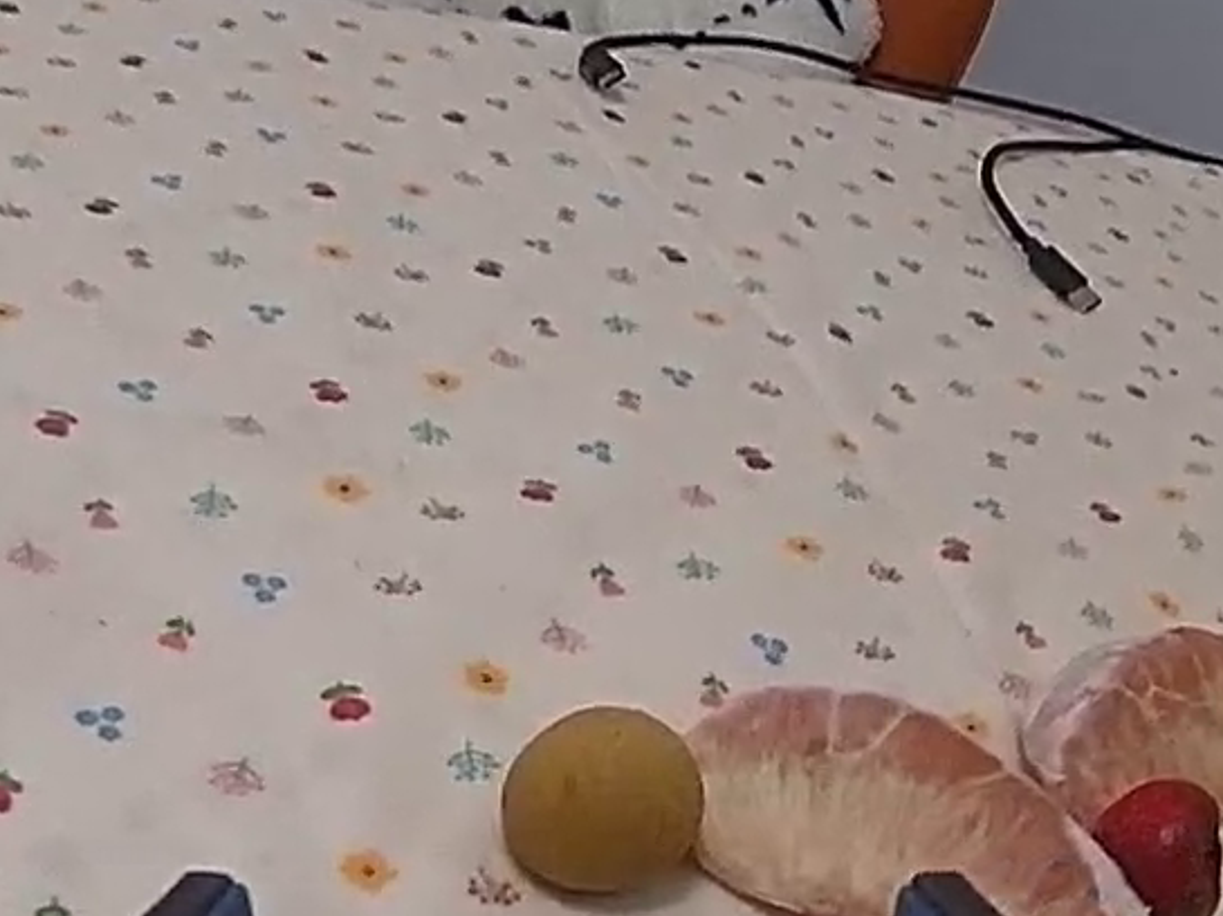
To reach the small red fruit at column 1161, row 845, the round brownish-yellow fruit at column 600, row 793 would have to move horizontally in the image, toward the right.
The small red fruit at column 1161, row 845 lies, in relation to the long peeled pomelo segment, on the right side of it in the image.
